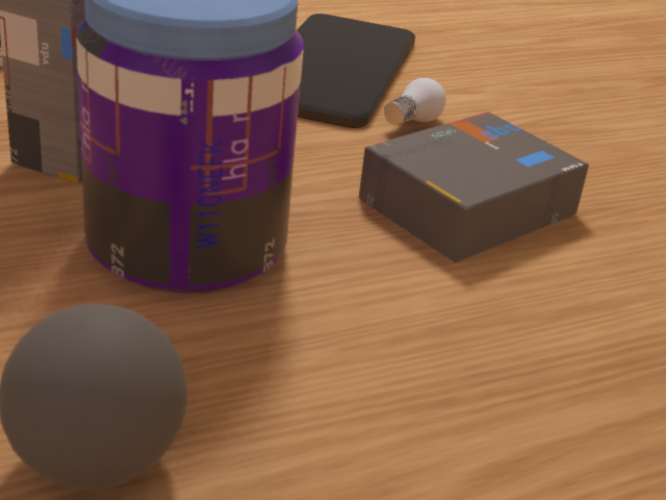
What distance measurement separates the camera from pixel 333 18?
27.10 inches

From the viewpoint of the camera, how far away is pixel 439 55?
671 millimetres

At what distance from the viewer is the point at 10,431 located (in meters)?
0.295

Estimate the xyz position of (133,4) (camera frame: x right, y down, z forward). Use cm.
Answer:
(-7.1, -8.7, 35.8)

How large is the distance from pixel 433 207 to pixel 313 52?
215mm

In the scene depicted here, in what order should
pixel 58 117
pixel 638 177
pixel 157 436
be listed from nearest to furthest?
pixel 157 436, pixel 58 117, pixel 638 177

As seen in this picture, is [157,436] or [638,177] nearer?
[157,436]

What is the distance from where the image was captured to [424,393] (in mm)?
373

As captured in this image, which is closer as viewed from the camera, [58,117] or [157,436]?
[157,436]

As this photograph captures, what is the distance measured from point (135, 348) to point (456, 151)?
0.233 meters

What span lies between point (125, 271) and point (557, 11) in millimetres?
491

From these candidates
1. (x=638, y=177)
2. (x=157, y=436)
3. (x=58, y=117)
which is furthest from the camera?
(x=638, y=177)

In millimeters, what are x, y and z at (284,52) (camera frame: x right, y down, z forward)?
(-18, -74, 379)

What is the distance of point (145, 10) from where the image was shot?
1.160ft

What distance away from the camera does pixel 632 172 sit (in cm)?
54.9

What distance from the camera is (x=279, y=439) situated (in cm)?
34.5

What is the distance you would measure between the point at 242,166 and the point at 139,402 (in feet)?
0.397

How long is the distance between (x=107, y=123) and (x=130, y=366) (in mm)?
119

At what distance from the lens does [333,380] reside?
1.228 feet

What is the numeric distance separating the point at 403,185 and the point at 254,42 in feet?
0.417

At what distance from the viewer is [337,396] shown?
0.367m

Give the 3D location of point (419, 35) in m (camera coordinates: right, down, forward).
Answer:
(0.061, -0.149, 0.700)
